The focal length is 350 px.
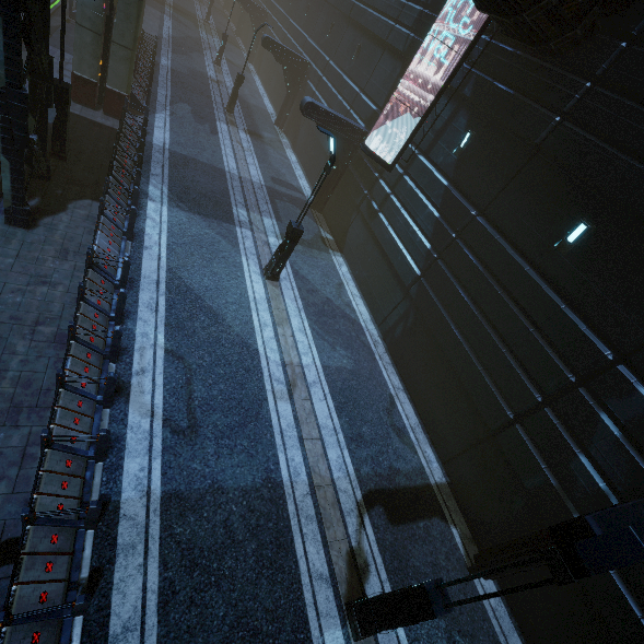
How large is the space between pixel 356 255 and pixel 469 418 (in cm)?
941

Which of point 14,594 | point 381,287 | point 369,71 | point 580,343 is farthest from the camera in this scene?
point 369,71

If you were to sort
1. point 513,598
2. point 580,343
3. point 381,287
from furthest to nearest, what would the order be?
point 381,287 > point 513,598 > point 580,343

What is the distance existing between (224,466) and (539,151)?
12.3 m

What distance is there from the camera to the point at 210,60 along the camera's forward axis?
3142cm

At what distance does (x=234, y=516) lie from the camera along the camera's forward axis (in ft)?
24.5

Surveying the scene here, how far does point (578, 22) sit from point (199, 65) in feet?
95.7

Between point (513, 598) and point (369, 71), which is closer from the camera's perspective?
point (513, 598)

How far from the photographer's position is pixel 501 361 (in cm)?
1032

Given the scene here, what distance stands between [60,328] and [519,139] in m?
14.1

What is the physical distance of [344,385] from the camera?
11900 millimetres

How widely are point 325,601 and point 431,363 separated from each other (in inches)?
312

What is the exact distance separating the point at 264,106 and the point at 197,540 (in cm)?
3262

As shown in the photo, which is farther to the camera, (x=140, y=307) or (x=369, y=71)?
(x=369, y=71)

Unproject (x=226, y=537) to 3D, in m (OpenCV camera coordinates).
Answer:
(-1.96, 4.43, 7.13)

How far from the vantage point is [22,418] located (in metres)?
6.70

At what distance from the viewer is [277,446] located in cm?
908

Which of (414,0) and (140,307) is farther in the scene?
(414,0)

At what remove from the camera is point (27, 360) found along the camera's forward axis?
7429 millimetres

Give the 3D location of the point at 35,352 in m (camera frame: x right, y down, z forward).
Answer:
(-6.37, 0.69, 7.61)

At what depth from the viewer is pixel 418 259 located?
44.8ft

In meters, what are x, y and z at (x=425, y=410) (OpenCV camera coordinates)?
(3.69, 3.17, 12.56)

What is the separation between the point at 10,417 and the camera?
260 inches
